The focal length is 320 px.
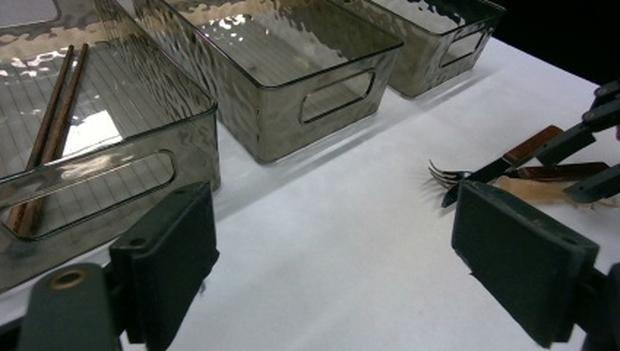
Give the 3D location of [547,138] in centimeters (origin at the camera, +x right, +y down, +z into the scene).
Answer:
(24.5, -3.9, 32.4)

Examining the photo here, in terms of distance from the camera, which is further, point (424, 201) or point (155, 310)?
point (424, 201)

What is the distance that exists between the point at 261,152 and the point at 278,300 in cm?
11.5

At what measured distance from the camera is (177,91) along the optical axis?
0.768ft

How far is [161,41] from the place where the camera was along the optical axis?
1.071 feet

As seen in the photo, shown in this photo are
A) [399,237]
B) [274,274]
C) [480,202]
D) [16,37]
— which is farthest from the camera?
[16,37]

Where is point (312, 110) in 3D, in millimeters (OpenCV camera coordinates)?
(2, -66, 319)

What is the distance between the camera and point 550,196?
0.926ft

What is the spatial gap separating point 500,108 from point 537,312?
1.204 ft

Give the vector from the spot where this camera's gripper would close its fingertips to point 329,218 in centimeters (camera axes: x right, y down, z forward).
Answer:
(0.5, 2.5, 12.6)

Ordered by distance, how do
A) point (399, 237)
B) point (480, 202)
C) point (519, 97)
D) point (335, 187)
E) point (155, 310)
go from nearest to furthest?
1. point (155, 310)
2. point (480, 202)
3. point (399, 237)
4. point (335, 187)
5. point (519, 97)

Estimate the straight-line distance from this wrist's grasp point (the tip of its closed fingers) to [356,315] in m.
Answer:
0.114

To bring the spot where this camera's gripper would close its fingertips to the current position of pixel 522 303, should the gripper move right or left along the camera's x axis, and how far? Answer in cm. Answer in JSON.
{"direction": "right", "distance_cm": 4.0}

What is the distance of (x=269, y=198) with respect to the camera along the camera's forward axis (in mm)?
245

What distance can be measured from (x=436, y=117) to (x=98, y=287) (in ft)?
1.140

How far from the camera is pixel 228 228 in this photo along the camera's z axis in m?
0.223

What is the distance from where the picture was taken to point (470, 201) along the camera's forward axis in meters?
0.089

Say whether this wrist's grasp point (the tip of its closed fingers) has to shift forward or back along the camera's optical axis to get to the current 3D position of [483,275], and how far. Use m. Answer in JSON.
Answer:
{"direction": "back", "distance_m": 0.027}

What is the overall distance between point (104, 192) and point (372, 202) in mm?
200

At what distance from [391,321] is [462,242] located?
122mm

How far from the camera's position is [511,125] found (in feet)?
1.162

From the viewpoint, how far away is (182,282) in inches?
2.96

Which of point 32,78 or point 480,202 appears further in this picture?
point 32,78

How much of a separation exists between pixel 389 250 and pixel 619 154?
31.1 centimetres

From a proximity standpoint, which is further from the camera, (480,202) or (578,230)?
(578,230)

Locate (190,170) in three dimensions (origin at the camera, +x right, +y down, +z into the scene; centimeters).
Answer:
(-7.8, -0.4, 20.9)

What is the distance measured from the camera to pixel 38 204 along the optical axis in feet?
0.686
